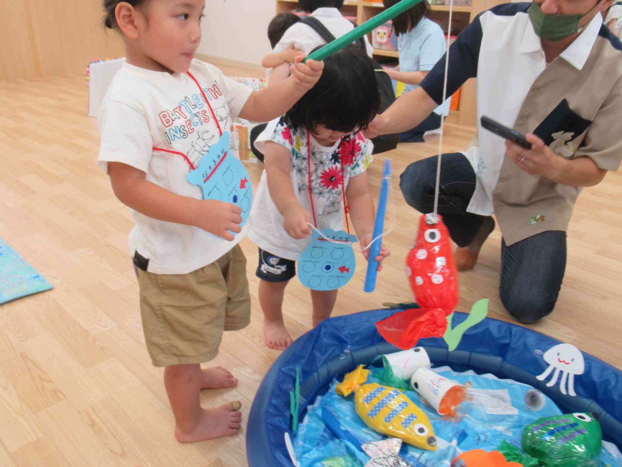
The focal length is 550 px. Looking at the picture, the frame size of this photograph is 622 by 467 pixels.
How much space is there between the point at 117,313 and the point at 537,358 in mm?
1038

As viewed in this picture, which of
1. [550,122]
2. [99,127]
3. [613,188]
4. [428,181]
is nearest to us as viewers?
[99,127]

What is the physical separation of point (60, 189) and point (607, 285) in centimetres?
204

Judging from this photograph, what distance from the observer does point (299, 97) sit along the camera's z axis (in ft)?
3.08

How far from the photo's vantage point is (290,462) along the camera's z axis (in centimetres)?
88

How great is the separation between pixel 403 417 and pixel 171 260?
53 centimetres

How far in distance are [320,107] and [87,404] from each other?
783 mm

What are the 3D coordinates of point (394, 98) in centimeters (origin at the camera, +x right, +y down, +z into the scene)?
(35, -56, 228)

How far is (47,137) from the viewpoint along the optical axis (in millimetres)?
2954

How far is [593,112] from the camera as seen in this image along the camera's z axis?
130 cm

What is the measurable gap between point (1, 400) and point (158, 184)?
0.67m

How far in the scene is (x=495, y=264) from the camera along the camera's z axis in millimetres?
1774

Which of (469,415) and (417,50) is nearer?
(469,415)

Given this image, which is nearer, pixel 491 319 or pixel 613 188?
pixel 491 319

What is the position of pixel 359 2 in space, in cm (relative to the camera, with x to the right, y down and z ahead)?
(32, -152, 357)

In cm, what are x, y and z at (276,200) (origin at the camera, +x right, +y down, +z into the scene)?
(-7, -7, 108)

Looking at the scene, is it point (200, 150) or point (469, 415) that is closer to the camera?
point (200, 150)

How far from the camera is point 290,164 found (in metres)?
1.11

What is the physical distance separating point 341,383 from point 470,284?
66cm

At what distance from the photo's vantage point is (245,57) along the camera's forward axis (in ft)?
16.8

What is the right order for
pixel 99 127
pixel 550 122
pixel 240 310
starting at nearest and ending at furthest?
pixel 99 127 < pixel 240 310 < pixel 550 122

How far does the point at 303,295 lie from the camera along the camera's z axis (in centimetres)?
157

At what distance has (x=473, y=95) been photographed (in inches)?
127
